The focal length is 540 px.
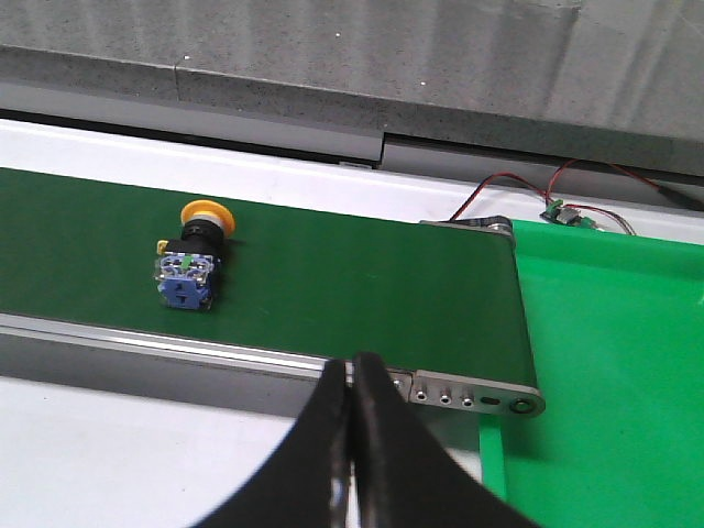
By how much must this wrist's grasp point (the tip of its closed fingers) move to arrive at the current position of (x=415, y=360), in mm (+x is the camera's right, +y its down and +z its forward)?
(36, 36, 222)

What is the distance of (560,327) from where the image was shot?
44.8 cm

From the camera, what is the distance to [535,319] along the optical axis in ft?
1.487

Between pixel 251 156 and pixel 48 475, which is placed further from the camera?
pixel 251 156

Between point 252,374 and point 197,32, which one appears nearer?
point 252,374

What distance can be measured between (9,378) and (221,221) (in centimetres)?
19.0

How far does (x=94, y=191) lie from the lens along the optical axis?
0.435 m

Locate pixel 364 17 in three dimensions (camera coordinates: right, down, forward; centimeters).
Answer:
(1.0, -29.3, 67.5)

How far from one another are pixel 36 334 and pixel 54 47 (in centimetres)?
34.0

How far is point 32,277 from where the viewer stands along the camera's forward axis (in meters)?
0.364

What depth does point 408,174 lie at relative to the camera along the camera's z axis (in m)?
0.588

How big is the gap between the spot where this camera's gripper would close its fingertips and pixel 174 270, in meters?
0.248

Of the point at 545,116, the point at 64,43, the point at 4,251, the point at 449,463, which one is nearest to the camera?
the point at 449,463

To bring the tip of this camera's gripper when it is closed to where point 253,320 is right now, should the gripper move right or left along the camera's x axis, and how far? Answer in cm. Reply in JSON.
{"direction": "left", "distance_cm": 6.8}

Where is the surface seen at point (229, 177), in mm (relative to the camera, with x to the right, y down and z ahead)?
(-134, -79, 567)

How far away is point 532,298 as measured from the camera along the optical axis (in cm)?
47.2

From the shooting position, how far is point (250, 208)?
1.434ft

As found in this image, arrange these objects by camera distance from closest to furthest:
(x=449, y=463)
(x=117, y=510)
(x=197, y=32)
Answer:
(x=449, y=463)
(x=117, y=510)
(x=197, y=32)

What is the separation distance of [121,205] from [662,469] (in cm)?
43.3

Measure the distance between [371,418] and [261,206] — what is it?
1.207ft

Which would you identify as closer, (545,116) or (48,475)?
(48,475)

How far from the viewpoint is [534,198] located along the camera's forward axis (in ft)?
1.857

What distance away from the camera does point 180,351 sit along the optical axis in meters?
0.345

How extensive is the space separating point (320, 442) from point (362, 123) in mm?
489

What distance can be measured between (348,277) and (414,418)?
30.3cm

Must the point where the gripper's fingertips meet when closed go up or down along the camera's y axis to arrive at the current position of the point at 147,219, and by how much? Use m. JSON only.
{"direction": "up", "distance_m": 0.057}

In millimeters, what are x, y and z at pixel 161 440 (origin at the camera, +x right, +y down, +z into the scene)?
(-132, 128, 368)
